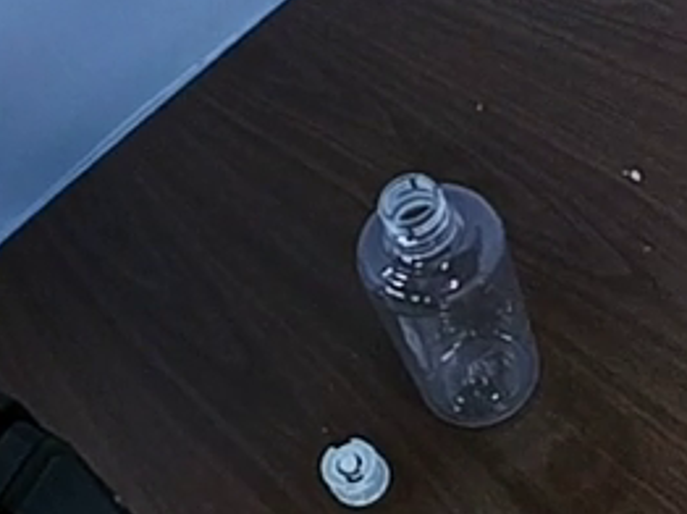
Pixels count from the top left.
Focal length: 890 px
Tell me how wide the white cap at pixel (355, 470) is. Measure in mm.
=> My estimate is 34 mm.
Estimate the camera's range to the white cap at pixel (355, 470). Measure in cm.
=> About 44.5 cm.
